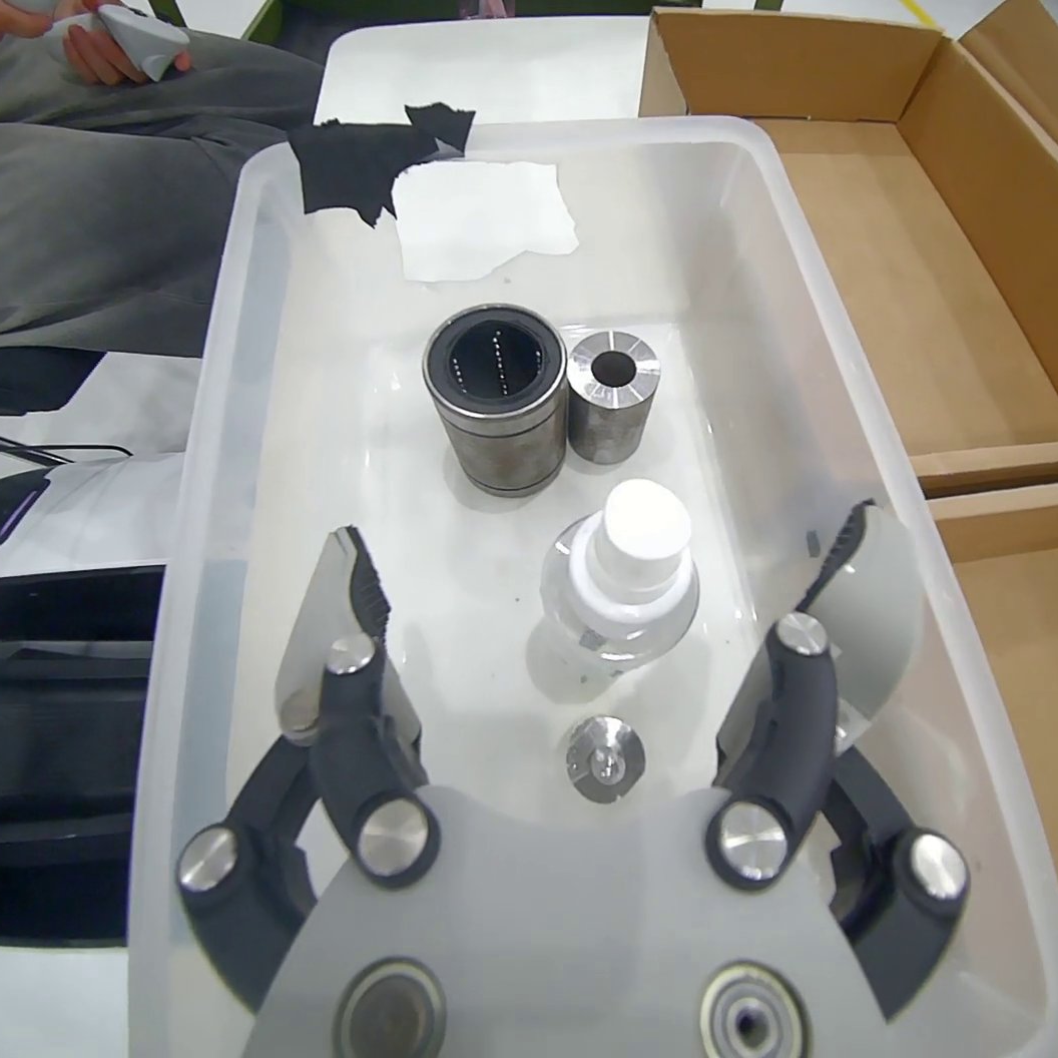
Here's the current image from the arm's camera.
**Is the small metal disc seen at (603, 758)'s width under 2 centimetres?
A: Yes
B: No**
B

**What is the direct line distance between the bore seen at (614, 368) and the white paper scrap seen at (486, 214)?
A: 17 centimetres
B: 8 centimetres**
B

